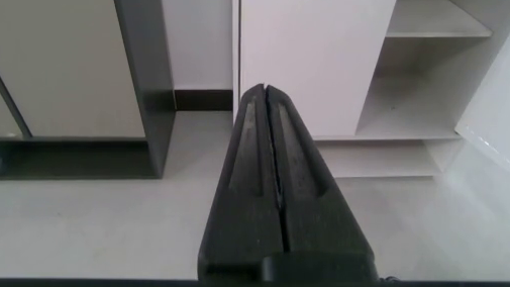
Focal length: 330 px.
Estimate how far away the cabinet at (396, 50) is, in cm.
63.2
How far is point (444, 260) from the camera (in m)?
0.696
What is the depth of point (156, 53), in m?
0.778
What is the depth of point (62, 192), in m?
0.800
